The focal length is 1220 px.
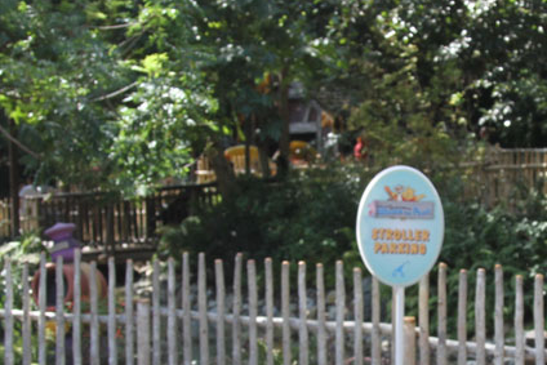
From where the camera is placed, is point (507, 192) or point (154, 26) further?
point (507, 192)

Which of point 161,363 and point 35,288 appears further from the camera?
point 35,288

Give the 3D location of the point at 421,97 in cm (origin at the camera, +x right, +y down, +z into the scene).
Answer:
(178, -103, 1471)

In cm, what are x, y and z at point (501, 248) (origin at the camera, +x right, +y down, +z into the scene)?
(230, 66, 1216)

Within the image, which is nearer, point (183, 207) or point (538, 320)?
point (538, 320)

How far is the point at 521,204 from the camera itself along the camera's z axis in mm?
13136

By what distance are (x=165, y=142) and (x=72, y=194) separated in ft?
21.2

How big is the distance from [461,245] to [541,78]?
2411 millimetres

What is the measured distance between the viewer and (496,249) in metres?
12.2

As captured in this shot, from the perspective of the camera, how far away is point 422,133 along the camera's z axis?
14201 millimetres

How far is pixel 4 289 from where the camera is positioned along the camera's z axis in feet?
31.8

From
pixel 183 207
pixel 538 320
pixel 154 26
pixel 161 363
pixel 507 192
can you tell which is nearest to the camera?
pixel 538 320

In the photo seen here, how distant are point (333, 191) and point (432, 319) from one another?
3767 millimetres

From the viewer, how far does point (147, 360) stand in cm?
883

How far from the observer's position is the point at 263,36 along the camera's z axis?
14.9m

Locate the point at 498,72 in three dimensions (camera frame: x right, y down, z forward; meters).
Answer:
(2.57, -1.26, 13.80)

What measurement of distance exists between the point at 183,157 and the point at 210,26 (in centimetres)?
281

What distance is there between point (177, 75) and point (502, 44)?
11.8ft

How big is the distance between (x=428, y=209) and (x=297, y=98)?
51.5 feet

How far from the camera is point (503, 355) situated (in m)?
7.12

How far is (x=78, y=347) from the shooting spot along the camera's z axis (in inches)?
356

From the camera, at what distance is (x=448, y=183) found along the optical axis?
13506mm

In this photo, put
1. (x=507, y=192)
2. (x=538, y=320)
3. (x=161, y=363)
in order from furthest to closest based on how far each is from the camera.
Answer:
(x=507, y=192) → (x=161, y=363) → (x=538, y=320)
